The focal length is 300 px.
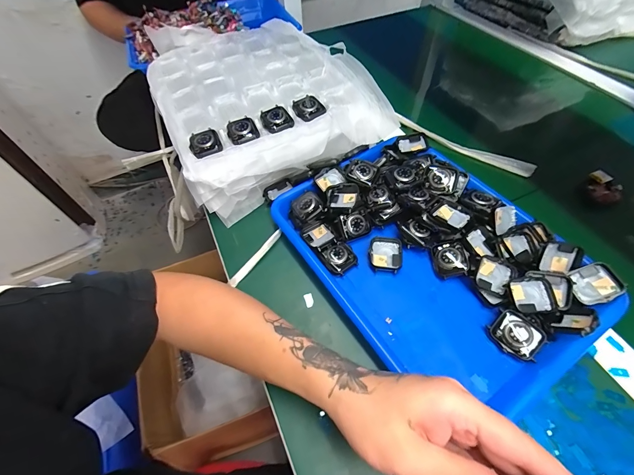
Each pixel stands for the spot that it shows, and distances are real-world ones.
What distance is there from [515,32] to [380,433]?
2.850 ft

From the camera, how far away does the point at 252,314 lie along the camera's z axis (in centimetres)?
27.6

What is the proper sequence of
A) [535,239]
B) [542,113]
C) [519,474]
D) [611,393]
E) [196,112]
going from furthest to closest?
[542,113]
[196,112]
[535,239]
[611,393]
[519,474]

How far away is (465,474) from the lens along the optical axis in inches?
6.73

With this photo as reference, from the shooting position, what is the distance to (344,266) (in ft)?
1.172

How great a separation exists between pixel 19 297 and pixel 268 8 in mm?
739

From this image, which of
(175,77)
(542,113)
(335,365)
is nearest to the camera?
(335,365)

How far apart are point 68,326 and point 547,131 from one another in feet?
9.094

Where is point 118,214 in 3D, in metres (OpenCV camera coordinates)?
(-0.911, -0.104, 1.391)

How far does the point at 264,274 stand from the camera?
36.9 cm

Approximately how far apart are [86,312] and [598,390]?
0.462 metres

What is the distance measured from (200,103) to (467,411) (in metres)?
0.480

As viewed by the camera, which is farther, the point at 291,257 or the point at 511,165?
the point at 511,165

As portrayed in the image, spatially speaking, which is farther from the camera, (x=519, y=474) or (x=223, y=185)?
(x=223, y=185)

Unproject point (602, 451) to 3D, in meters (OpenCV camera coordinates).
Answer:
(0.240, 0.180, 0.255)

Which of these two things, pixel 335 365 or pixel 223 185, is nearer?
pixel 335 365

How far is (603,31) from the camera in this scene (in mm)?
615

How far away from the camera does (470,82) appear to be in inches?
32.72

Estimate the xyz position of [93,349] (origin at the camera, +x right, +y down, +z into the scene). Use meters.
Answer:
(-0.188, 0.094, 0.255)

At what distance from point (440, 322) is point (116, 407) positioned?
747 millimetres

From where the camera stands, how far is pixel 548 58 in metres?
0.636

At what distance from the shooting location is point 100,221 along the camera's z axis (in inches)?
52.47

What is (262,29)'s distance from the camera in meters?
0.544
